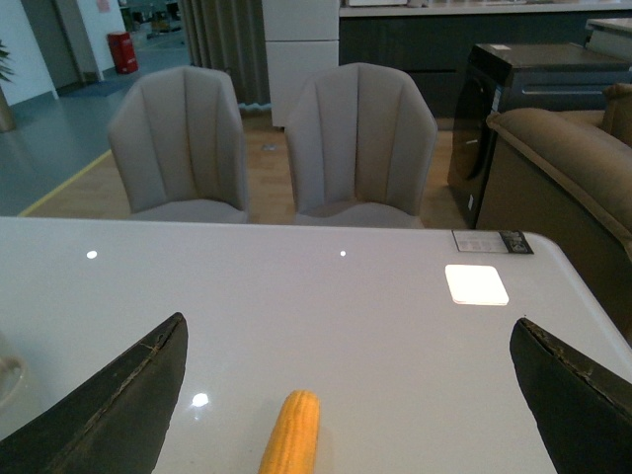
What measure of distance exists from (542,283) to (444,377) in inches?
11.43

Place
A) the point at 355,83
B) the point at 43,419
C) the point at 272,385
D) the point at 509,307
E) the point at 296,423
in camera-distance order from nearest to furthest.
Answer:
the point at 43,419
the point at 296,423
the point at 272,385
the point at 509,307
the point at 355,83

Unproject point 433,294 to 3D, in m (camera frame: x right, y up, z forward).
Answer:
(0.189, -0.086, 0.638)

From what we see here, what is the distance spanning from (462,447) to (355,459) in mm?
118

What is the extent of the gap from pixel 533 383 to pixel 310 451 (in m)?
0.327

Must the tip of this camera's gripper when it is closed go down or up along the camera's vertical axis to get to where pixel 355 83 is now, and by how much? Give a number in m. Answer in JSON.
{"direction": "up", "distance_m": 0.489}

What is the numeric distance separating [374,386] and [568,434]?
428 millimetres

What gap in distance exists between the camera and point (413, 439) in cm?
42.5

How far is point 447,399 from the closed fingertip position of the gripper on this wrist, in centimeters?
43.2

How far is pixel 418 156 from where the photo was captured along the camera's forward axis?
3.799 ft

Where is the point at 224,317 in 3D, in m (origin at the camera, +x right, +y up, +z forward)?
(-0.139, -0.115, 0.595)

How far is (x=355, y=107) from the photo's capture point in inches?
46.49

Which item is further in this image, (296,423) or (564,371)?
(296,423)

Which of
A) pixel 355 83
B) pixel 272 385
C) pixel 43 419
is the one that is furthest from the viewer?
pixel 355 83

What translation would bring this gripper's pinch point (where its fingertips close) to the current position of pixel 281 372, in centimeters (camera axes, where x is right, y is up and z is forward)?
(-5.2, -14.5, 40.3)

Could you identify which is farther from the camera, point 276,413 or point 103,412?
point 276,413

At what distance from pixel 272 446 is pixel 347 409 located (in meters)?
0.118

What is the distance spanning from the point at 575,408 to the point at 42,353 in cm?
63.6

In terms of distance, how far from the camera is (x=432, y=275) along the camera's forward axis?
67.9cm

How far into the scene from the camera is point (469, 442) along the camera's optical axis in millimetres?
423

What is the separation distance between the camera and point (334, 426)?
1.430 ft

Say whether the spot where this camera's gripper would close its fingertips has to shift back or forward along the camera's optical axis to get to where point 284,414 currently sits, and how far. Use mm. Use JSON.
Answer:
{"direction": "forward", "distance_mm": 300}

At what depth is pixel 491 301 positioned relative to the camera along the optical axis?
625 mm

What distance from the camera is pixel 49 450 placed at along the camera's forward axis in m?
0.059

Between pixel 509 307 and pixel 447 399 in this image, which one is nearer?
pixel 447 399

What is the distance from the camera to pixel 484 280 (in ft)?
2.187

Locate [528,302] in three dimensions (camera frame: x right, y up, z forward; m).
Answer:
(0.339, -0.097, 0.623)
